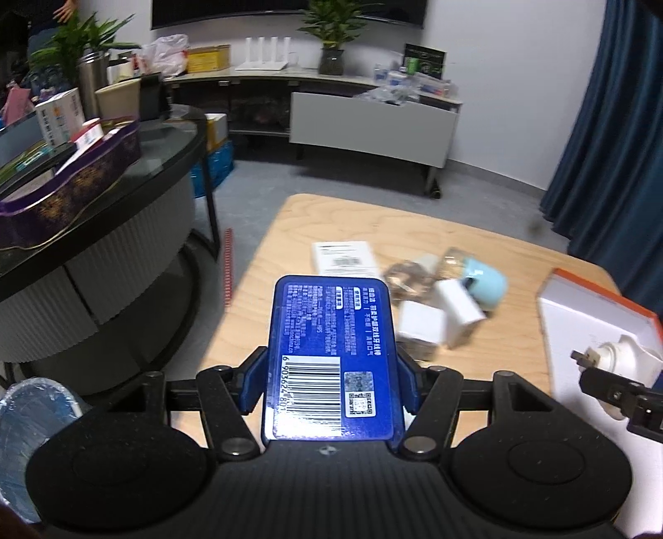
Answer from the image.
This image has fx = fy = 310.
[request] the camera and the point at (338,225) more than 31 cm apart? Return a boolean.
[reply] true
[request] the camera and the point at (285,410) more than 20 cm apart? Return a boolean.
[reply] false
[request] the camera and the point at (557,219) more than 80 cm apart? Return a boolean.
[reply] true
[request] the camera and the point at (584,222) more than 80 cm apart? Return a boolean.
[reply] true
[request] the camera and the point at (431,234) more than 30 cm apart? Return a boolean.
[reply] true
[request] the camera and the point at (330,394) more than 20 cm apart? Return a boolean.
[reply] false
